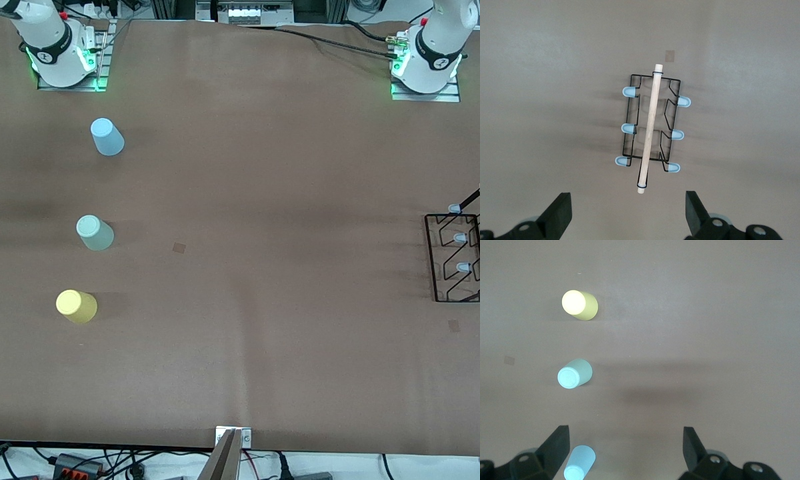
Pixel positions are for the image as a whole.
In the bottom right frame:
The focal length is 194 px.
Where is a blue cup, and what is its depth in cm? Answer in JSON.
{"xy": [579, 463], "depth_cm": 53.5}
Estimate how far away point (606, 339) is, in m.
0.545
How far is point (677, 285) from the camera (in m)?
0.517
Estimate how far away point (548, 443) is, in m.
0.121
